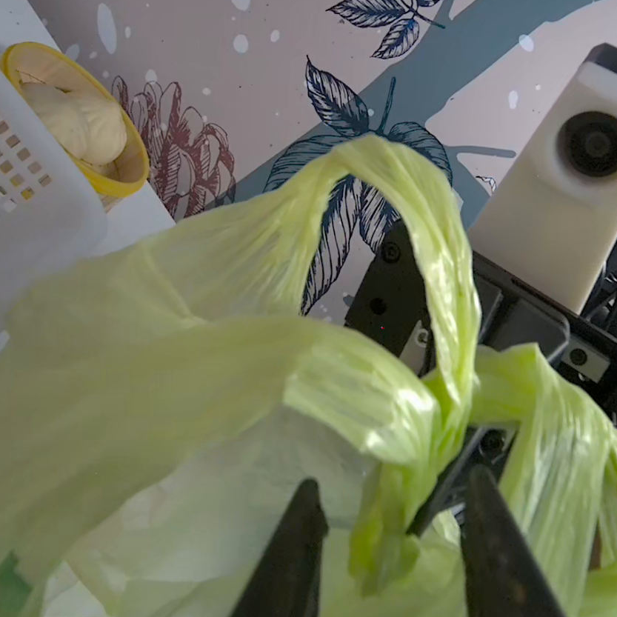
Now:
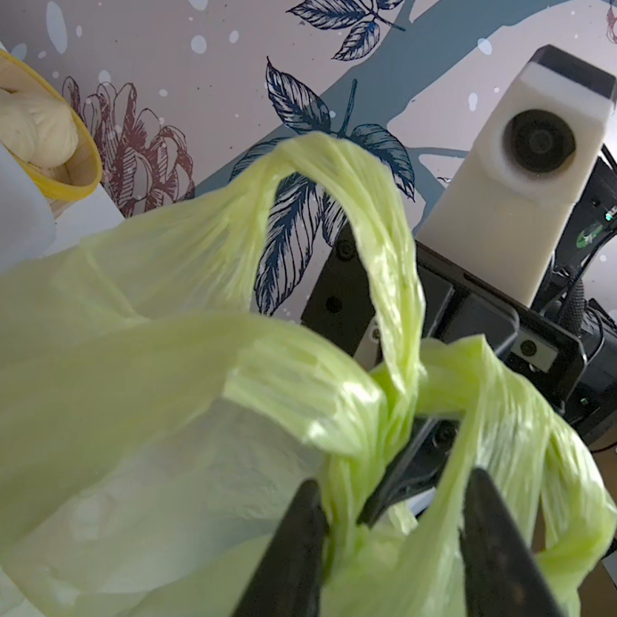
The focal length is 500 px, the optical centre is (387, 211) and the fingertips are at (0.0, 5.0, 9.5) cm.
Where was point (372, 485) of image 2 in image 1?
[424, 494]
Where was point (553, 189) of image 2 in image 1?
[609, 193]
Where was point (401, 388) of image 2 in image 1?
[455, 397]
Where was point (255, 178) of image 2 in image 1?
[308, 182]
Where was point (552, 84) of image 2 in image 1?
[611, 85]
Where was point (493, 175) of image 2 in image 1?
[546, 178]
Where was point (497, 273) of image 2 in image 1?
[547, 279]
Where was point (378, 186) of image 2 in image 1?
[434, 191]
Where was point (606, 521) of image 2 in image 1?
out of view
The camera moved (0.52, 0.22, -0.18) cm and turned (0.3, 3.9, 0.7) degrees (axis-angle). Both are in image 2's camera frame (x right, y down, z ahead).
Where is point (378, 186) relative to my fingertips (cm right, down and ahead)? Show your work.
Same point in image 1: (434, 191)
Lens distortion: small
Corrected for the turn = (434, 191) rotated by (-0.3, -3.9, -0.7) degrees = (400, 193)
Disparity in x = 400 − 378 = 22 px
Pixels from centre = 400 − 387 = 13 px
Depth = (focal length × move right − pixels from centre × move ahead) / disparity = (500 × 0.52 − 13 × (-0.18)) / 22 = (260 − (-2.34)) / 22 = 262.34 / 22 = 11.9 cm
Right of the camera = (x − centre x) × depth / focal length = (378 − 387) × 11.9 / 500 = -0.2 cm
Down from the camera = (y − centre y) × depth / focal length = (186 − 211) × 11.9 / 500 = -0.6 cm
From the fingertips = (right, down, depth) − fingertips = (-0.2, -0.6, 11.9) − (0.0, 5.0, 9.5) = (-0.2, -5.6, 2.4) cm
Would the fingertips close on that exact spot? no
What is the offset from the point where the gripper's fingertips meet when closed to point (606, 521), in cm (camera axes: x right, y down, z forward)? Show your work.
Same point in image 1: out of view, so can't triangulate
Depth by eye ≈ 12.0 cm
Right of the camera ≈ 5.3 cm
Down from the camera ≈ 7.0 cm
From the fingertips = (right, down, depth) − fingertips = (5.3, 7.0, 12.0) − (0.0, 5.0, 9.5) = (5.3, 2.0, 2.5) cm
Would the fingertips close on that exact spot? no
